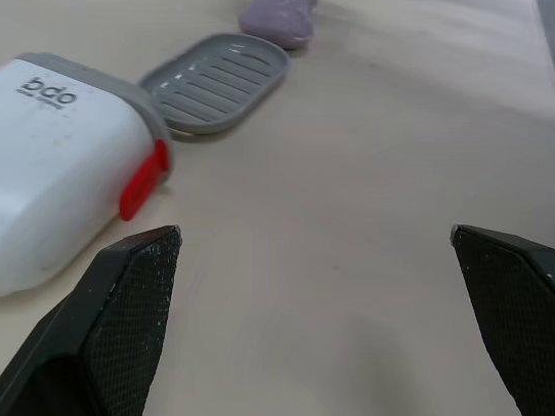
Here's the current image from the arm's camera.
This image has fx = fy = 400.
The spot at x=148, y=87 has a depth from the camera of 20.5cm.
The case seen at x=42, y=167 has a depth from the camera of 11.4cm.
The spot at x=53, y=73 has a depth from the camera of 14.1cm.
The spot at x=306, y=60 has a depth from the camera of 26.1cm.
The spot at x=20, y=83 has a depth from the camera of 13.6cm.
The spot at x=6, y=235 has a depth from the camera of 10.3cm.
